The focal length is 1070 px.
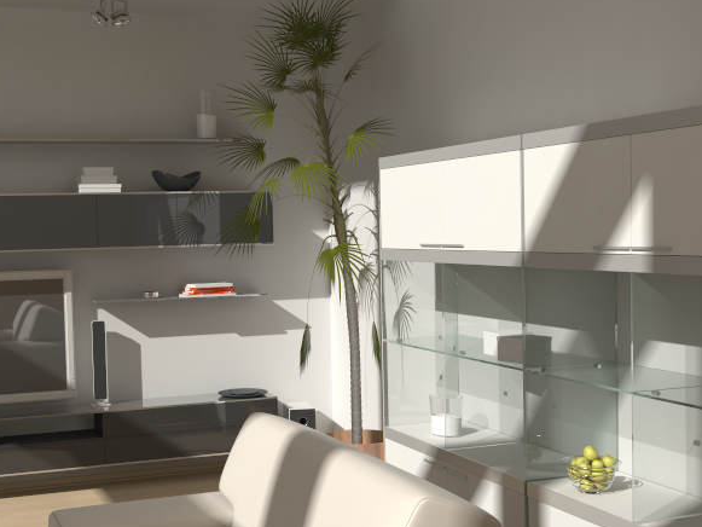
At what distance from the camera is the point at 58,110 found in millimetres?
5986

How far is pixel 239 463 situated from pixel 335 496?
72 centimetres

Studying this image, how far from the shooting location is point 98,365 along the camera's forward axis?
5.98 meters

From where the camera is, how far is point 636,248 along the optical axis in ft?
10.9

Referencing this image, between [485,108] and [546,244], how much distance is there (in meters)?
1.29

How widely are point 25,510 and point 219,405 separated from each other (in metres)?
1.22

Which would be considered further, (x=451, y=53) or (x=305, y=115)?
(x=305, y=115)

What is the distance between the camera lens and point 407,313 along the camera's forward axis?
508 centimetres

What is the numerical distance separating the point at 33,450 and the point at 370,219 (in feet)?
7.38

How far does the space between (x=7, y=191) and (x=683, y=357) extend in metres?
3.90

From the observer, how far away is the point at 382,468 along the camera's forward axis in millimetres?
2642

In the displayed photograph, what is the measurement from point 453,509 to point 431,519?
58 millimetres

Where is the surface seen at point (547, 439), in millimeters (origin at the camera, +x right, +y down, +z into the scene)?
(717, 643, 3958)

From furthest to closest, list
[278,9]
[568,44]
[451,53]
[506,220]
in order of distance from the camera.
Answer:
[278,9]
[451,53]
[568,44]
[506,220]

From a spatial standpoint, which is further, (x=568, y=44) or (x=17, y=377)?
(x=17, y=377)

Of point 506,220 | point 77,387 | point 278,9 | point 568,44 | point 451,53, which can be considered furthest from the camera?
point 77,387

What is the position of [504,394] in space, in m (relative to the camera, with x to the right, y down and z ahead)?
(0.65, 0.56, 4.59)

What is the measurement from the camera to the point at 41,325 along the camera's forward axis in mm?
5887

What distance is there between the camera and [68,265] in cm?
603

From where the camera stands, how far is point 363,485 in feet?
8.51

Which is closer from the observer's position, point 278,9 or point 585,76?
point 585,76

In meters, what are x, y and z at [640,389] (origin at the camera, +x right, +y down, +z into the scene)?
(0.89, 0.39, 3.37)

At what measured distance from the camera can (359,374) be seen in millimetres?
5727
